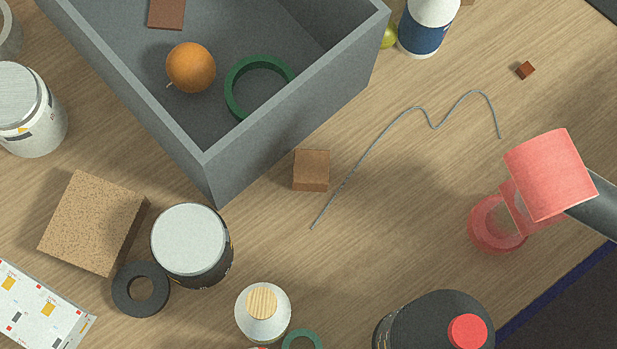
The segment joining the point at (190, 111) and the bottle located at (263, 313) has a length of 14.7 inches.
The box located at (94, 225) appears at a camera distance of 35.8 inches.
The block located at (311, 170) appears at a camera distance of 37.0 inches.
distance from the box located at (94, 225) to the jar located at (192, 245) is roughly 6.0 inches
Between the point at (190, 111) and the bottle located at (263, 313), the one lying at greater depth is the point at (190, 111).
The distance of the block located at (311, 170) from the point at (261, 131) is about 5.7 inches.
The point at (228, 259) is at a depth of 34.8 inches.
